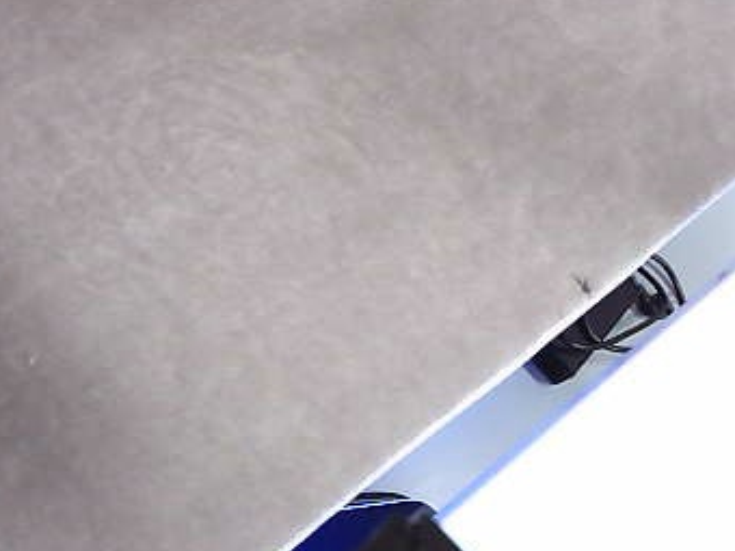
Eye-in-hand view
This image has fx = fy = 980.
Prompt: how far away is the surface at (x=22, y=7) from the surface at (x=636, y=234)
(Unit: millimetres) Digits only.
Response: 251

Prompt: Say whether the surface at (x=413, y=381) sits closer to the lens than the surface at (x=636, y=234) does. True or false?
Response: True

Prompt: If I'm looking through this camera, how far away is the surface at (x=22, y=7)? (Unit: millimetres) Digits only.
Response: 350

